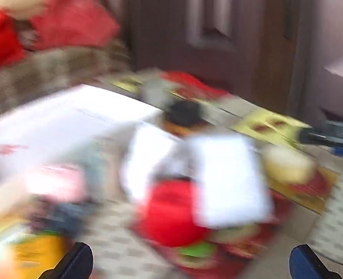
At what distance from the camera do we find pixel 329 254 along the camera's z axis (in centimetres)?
17.8

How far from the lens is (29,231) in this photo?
200mm

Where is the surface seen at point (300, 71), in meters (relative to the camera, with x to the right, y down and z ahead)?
(0.363, -0.211, 0.600)

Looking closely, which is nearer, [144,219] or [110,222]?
[144,219]

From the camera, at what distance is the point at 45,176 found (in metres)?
0.23

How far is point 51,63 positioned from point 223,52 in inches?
23.02

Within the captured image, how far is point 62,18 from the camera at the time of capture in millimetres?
662

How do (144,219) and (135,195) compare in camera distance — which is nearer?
(144,219)

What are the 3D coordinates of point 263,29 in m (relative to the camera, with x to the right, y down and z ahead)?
(0.225, -0.292, 0.534)

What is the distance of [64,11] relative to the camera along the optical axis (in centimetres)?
66.0

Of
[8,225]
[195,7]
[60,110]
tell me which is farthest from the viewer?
[195,7]

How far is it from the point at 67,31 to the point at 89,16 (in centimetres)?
8.9

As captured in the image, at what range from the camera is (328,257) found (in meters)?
0.17

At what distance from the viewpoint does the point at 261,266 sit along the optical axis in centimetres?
17.8

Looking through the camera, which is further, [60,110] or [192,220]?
[60,110]

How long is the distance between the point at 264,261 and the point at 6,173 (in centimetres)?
36.8

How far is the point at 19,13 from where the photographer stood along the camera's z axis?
0.65 metres

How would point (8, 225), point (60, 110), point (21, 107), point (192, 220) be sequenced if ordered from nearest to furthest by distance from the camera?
1. point (192, 220)
2. point (8, 225)
3. point (60, 110)
4. point (21, 107)

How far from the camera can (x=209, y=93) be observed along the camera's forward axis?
562mm

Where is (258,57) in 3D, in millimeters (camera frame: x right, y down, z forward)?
(220, -223, 574)

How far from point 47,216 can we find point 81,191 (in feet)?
0.16

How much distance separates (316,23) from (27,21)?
3.175 feet

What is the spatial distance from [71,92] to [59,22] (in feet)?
1.17
